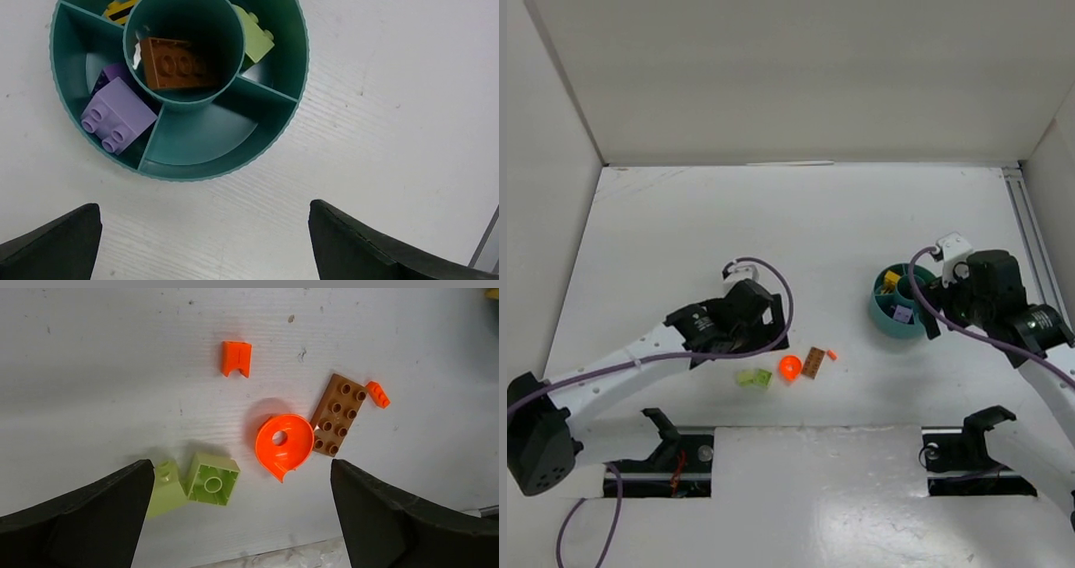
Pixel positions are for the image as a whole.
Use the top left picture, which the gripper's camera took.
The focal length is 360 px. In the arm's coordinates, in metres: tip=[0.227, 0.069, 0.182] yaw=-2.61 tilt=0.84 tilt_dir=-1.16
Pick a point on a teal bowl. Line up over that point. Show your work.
Teal bowl: at (301, 79)
Where the gripper would land: (189, 177)
Offset right in the image ≈ 0.065 m
Offset up in the image ≈ 0.066 m
Image right, in the arm's axes = (cos(yaw), sin(yaw)) = (cos(-2.61), sin(-2.61)) = (-0.862, -0.507)
Image up, in the arm's axes = (-sin(yaw), cos(yaw)) = (0.507, -0.862)
Move = offset right × image right + offset up × image up = 0.065 × (-0.862, -0.507) + 0.066 × (0.507, -0.862) = (-0.023, -0.090) m
New position = tip + move = (0.227, 0.069) + (-0.023, -0.090) = (0.204, -0.021) m
Distance to move = √((-0.023)² + (-0.090)²) = 0.093 m
Lined up before the move (within 0.02 m)? 0.093 ≥ 0.02, so no
